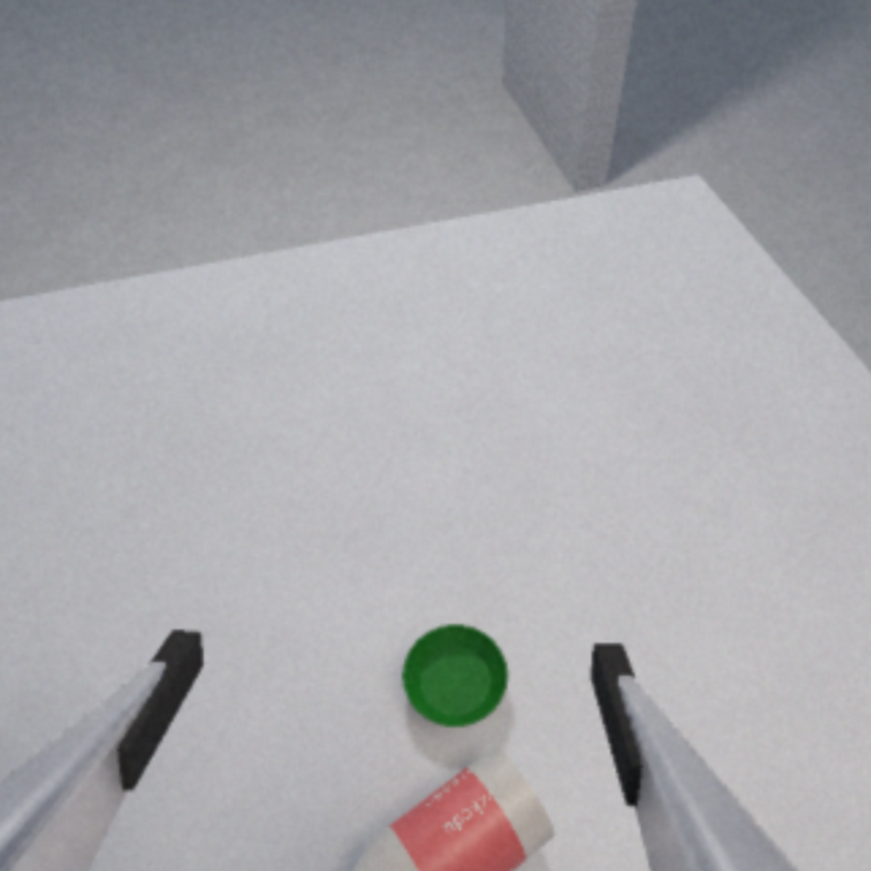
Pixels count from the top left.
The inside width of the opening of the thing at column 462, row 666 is 4.9 cm.
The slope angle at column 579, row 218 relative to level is 0 degrees.
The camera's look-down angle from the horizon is 51 degrees.
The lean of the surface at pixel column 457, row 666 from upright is 90 degrees.
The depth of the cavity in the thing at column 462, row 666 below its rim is 0.9 cm.
